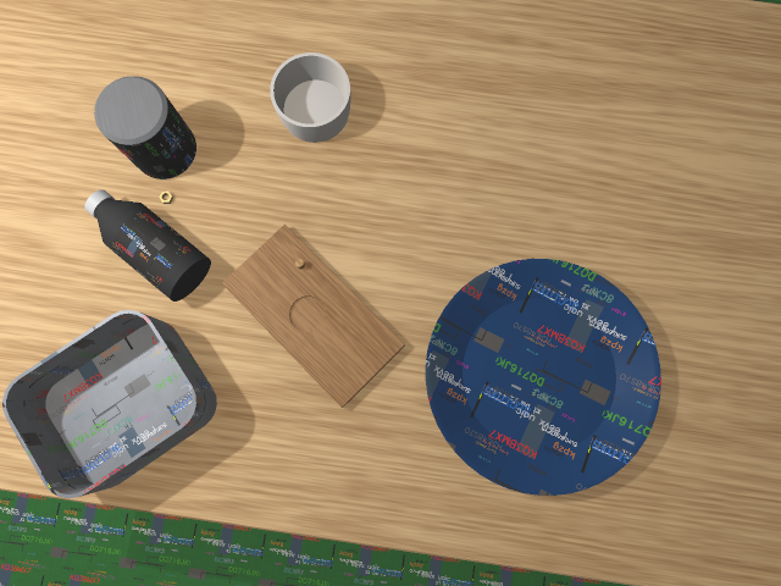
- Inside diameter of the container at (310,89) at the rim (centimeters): 8
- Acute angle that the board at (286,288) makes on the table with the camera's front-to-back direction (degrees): 44
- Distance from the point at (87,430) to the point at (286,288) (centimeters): 26
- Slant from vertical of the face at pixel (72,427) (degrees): 90
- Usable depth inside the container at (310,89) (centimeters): 5
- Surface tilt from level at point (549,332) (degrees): 0
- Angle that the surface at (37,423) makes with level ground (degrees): 90
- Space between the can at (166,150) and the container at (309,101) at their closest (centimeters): 10
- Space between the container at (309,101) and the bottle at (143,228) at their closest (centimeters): 17
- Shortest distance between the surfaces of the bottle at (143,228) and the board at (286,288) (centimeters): 2
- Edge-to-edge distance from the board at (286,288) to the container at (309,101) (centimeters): 10
